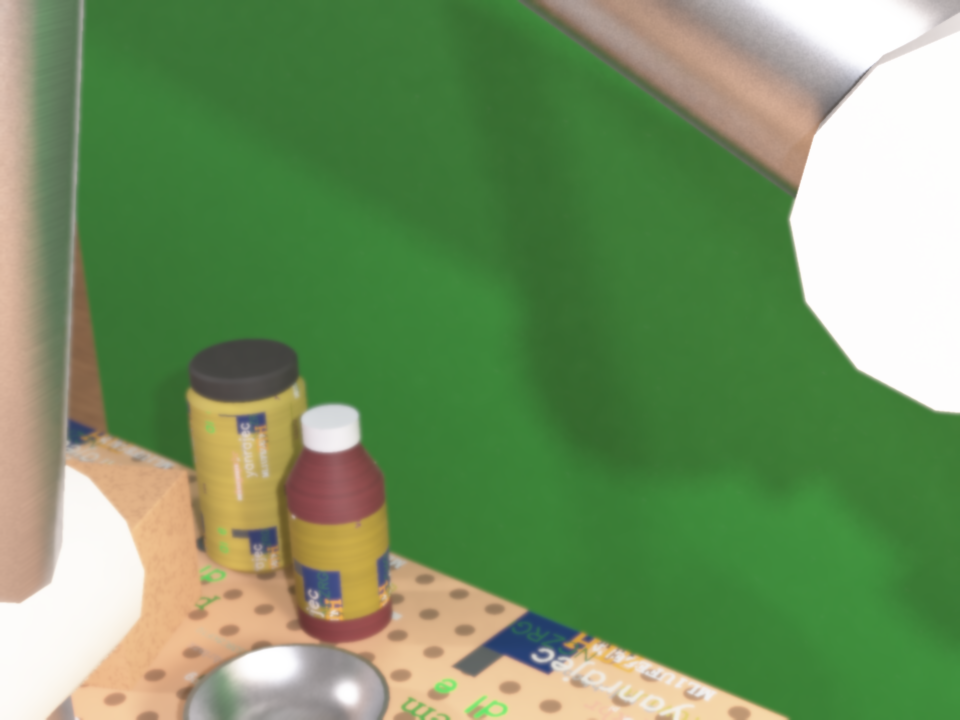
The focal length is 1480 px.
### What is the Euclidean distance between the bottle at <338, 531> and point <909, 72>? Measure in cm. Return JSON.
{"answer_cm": 49.3}

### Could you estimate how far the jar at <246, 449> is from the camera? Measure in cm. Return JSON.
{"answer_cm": 83.6}

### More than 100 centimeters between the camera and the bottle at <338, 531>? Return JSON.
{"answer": false}

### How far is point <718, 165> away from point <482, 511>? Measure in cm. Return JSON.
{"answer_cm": 33.3}

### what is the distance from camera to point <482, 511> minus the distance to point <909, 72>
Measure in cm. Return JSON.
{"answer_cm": 69.8}

